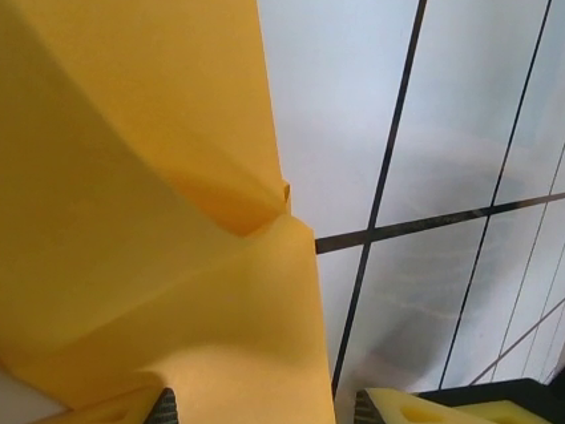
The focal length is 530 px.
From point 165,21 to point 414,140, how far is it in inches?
3.52

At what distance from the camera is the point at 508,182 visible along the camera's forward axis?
227 millimetres

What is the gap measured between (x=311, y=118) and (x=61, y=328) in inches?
2.40

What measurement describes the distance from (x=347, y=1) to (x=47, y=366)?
8.4cm

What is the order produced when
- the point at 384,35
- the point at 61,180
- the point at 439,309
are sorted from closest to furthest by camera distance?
1. the point at 61,180
2. the point at 384,35
3. the point at 439,309

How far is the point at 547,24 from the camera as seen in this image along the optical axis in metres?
0.206

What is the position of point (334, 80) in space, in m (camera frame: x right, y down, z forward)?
(0.010, -0.027, 0.108)

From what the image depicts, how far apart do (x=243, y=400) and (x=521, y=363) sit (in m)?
0.351

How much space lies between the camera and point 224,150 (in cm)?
8.7

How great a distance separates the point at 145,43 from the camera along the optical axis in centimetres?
7.0

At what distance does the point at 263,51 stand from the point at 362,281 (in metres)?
0.077

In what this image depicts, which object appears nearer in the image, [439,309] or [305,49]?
[305,49]

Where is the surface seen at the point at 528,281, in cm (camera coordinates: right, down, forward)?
(14.8, 4.2, 32.2)

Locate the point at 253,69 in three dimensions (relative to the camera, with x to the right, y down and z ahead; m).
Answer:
(-0.005, -0.023, 0.087)

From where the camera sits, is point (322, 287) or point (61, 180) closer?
point (61, 180)

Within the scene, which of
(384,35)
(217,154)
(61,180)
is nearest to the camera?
(61,180)

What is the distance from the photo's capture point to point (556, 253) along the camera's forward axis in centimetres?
36.5

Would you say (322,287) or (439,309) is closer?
(322,287)

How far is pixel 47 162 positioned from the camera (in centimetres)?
6.3

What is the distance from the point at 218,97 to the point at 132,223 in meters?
0.025

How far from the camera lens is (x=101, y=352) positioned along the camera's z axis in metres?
0.077

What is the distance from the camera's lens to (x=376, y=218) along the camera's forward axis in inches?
5.52

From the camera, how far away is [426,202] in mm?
163
